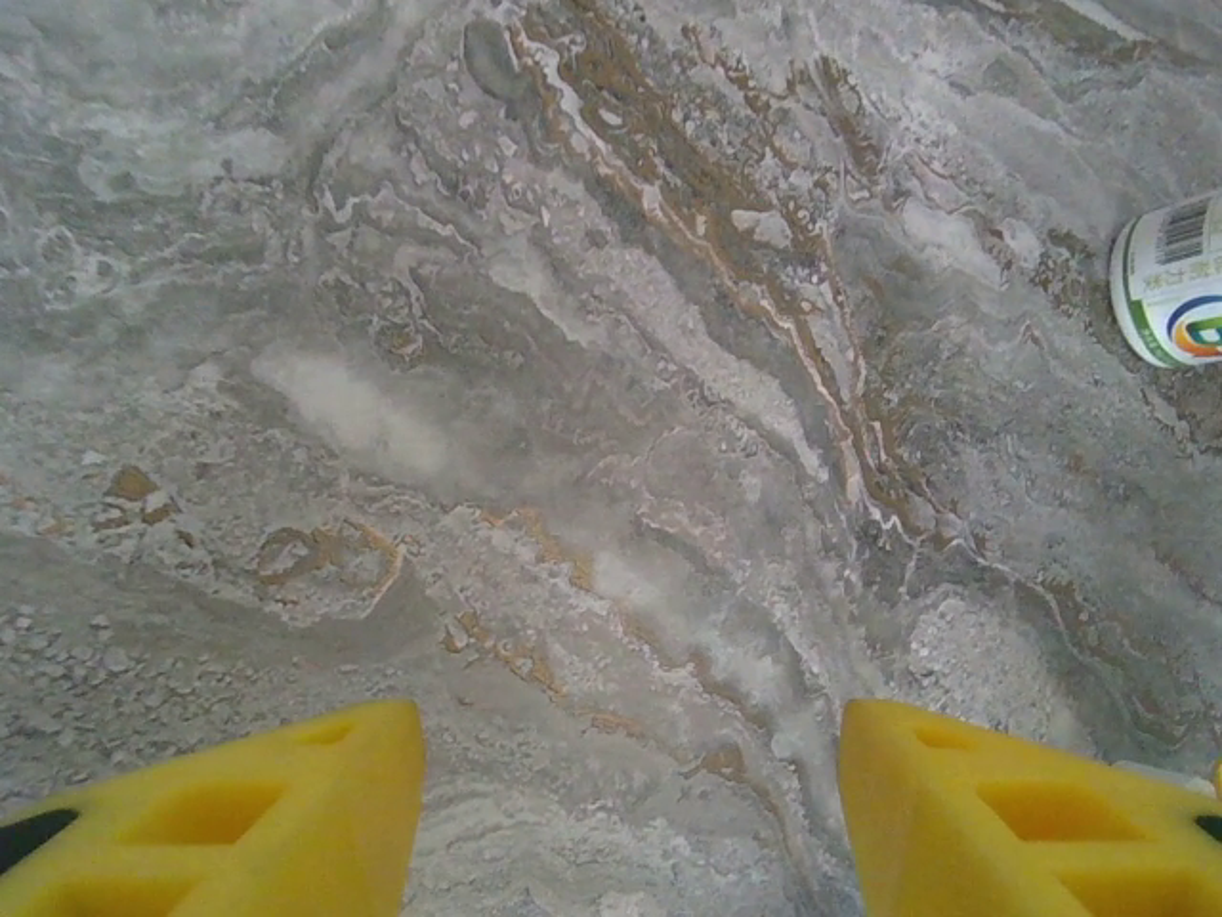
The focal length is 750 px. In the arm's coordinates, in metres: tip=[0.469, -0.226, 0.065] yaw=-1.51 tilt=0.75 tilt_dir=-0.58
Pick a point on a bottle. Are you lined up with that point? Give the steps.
Bottle: pixel (1169, 285)
Where the gripper would land, going straight down: (507, 688)
Offset right in the image ≈ 0.189 m
Offset up in the image ≈ 0.101 m
Image right, in the arm's axes = (cos(yaw), sin(yaw)) = (cos(-1.51), sin(-1.51)) = (0.061, -0.998)
Image up, in the arm's axes = (-sin(yaw), cos(yaw)) = (0.998, 0.061)
Move = offset right × image right + offset up × image up = 0.189 × (0.061, -0.998) + 0.101 × (0.998, 0.061) = (0.112, -0.182) m
Goal = tip + move = (0.469, -0.226) + (0.112, -0.182) = (0.581, -0.408) m
Distance to move = √(0.112² + (-0.182)²) = 0.214 m
Lined up (within 0.02 m)? 0.214 ≥ 0.02, so no
